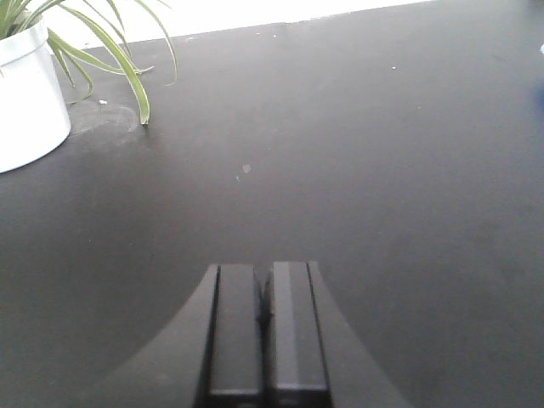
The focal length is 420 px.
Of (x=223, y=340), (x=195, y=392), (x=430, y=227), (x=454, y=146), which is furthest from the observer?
(x=454, y=146)

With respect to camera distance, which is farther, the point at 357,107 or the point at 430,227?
the point at 357,107

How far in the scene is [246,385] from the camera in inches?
3.14

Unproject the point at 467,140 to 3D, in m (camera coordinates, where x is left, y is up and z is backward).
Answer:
(-0.186, 0.042, -0.388)

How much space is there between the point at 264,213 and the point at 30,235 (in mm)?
199

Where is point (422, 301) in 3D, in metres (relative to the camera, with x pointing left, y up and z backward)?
(-0.096, -0.070, -0.256)

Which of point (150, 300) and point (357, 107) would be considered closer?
point (150, 300)

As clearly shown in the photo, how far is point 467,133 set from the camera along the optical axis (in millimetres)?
397

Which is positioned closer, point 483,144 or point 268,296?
point 268,296

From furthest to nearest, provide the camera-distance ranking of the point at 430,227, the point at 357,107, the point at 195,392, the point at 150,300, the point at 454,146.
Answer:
the point at 357,107
the point at 454,146
the point at 430,227
the point at 150,300
the point at 195,392

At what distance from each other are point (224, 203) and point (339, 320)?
270 mm

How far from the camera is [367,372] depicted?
76 mm

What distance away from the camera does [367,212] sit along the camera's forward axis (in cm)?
32.7

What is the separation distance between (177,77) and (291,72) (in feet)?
0.560

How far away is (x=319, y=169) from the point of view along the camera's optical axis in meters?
0.381

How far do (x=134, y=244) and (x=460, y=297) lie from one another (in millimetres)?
233

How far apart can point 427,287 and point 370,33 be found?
50.5 centimetres

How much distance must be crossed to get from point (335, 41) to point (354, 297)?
19.48 inches

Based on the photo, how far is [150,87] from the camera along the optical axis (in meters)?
0.599

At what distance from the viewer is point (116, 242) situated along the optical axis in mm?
335

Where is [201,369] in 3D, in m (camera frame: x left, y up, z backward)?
(0.011, -0.033, -0.076)

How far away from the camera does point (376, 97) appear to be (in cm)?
48.1

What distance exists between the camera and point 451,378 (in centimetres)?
21.7
